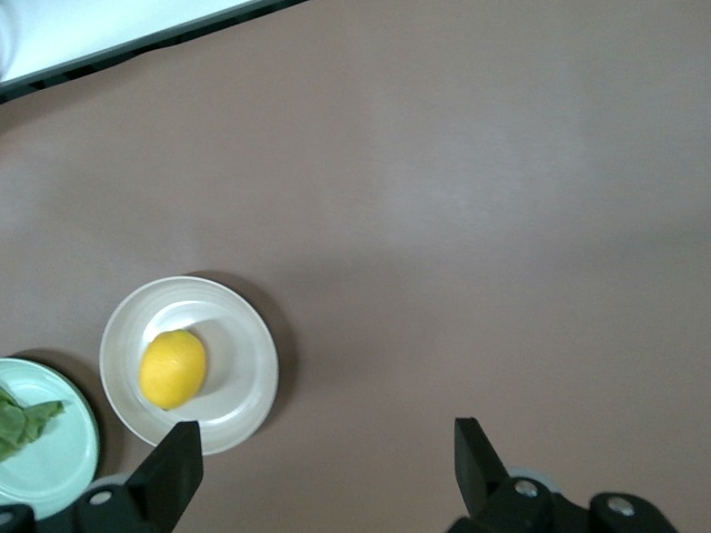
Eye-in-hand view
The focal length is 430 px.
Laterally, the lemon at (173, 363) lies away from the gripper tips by 0.174 m to the left.
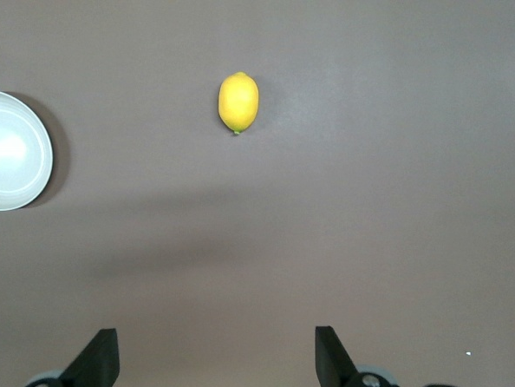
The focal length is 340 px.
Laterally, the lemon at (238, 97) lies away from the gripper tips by 0.013 m to the right.
